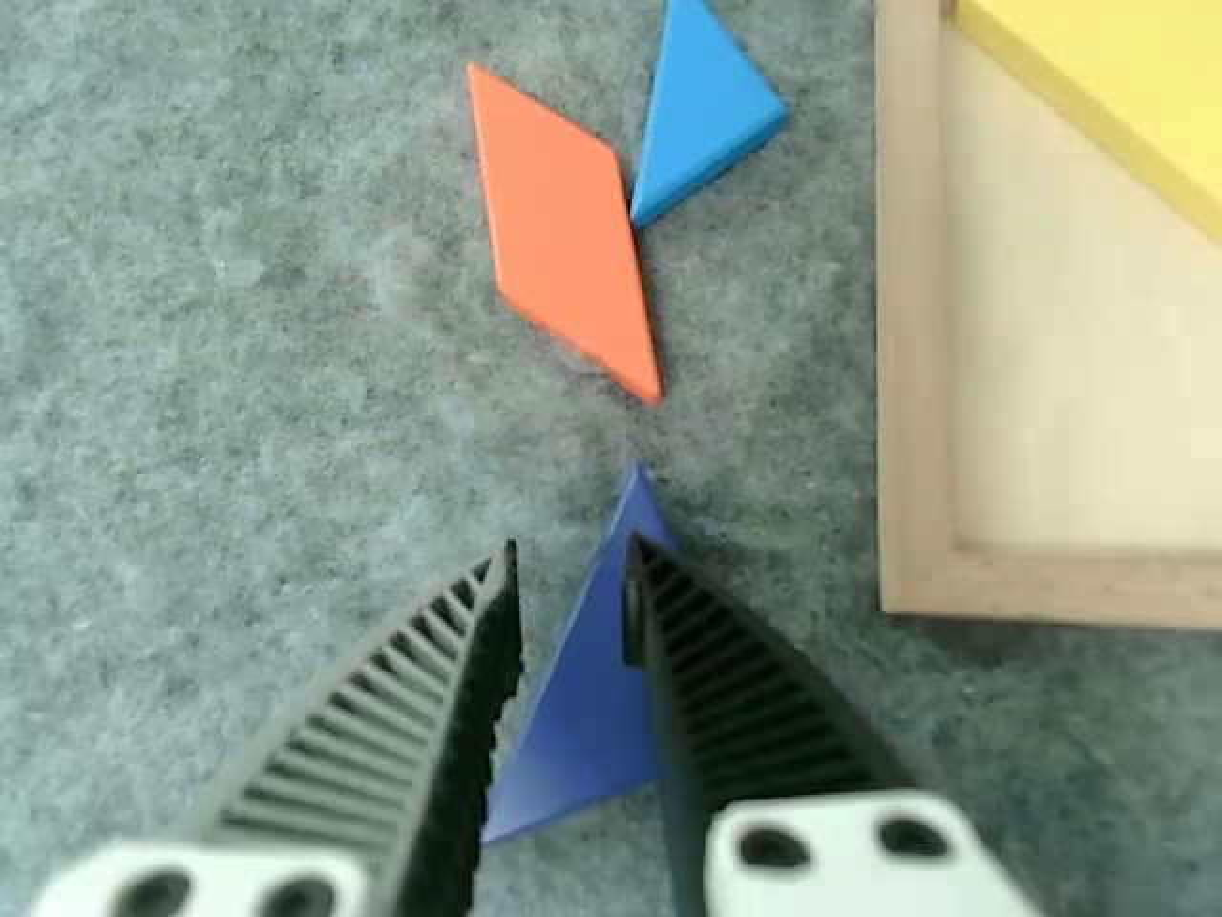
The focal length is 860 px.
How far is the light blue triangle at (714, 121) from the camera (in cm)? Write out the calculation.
Real size ≈ 2.4 cm
Opposite edges: (648, 110), (775, 132)
Size in pixels = sqrt((775 - 648)^2 + (132 - 110)^2) = 129 px
Distance from the camera = focal length * real size / size in pixels = 860 * 2.4 / 129 = 16.0 cm
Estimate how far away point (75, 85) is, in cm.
18.3
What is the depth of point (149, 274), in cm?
17.1
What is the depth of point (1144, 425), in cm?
14.5
